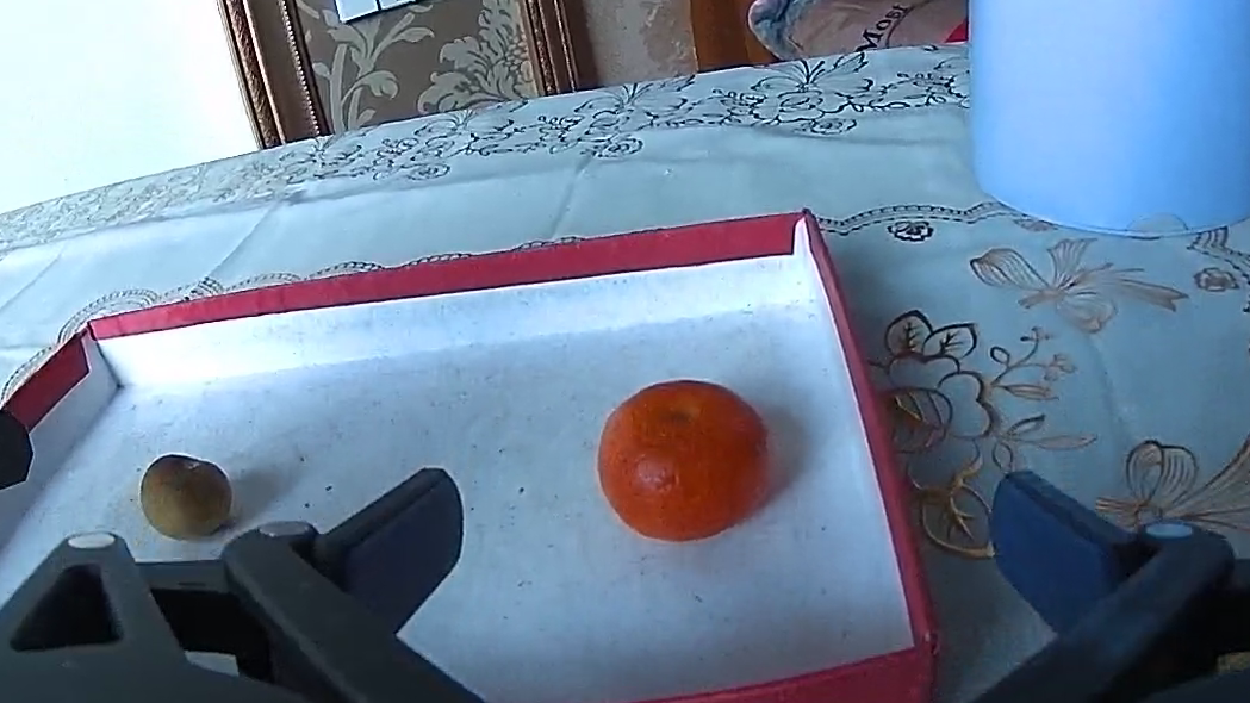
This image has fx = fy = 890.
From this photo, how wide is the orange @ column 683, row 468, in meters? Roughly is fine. Roughly 0.04 meters
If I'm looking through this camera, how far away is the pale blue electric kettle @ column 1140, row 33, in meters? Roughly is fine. Roughly 0.31 meters
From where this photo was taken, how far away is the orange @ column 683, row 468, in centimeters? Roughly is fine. Roughly 21 centimeters
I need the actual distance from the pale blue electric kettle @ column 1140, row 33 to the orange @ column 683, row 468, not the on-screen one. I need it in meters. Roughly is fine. Roughly 0.24 meters
